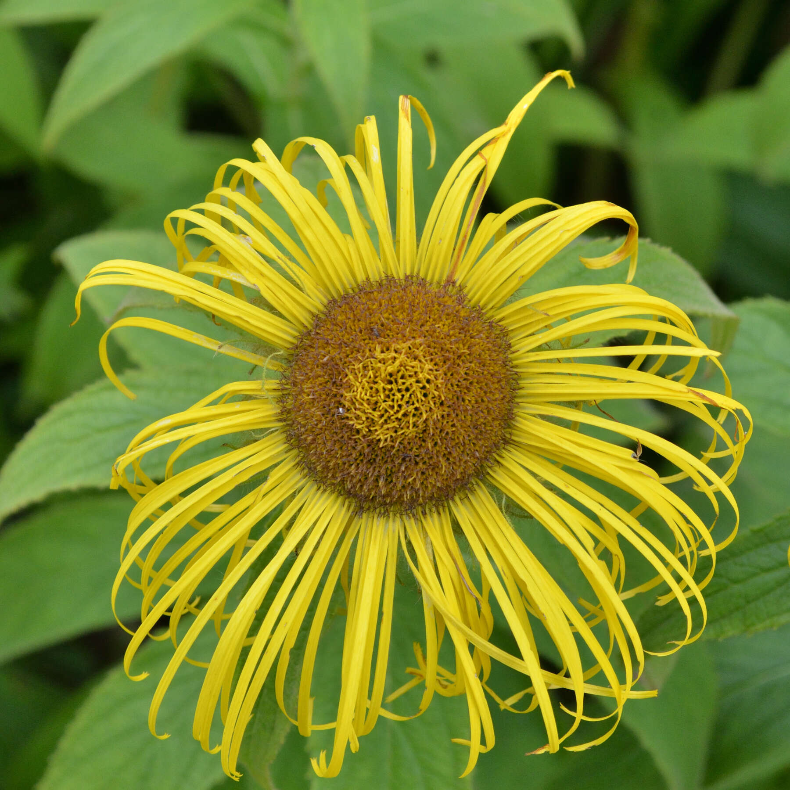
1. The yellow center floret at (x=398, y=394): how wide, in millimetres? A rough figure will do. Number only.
31
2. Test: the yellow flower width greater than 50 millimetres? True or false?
True
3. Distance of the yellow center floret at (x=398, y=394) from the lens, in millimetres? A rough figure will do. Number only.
156
